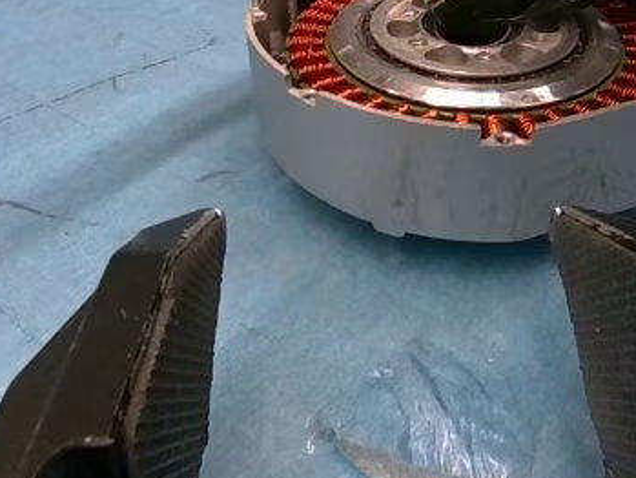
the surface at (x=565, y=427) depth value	0.108 m
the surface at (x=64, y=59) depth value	0.204 m
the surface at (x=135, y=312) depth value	0.078 m
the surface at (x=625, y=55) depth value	0.137 m
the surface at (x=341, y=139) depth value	0.121 m
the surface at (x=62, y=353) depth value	0.073 m
